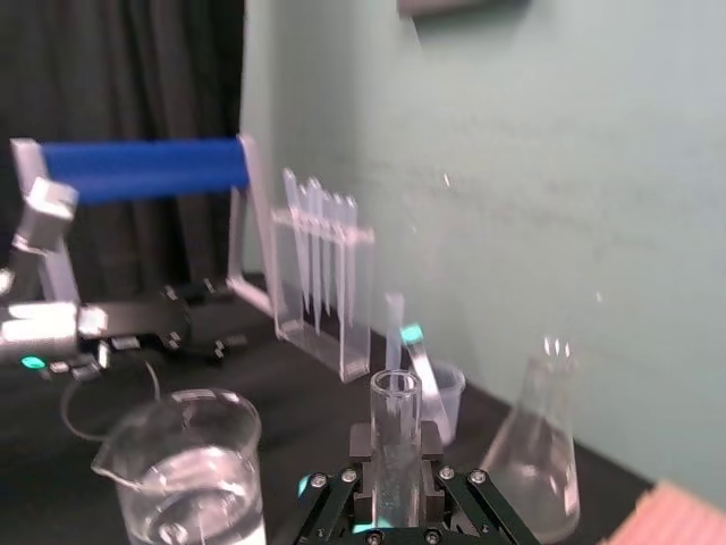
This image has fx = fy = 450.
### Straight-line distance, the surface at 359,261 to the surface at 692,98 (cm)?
about 45.6 cm

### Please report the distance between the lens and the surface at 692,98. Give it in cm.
about 54.4 cm

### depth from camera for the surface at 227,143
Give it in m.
about 0.671 m

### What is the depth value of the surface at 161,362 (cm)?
about 59.3 cm

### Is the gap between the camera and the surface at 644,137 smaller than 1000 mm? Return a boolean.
true

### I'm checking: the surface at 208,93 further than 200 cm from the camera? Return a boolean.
false

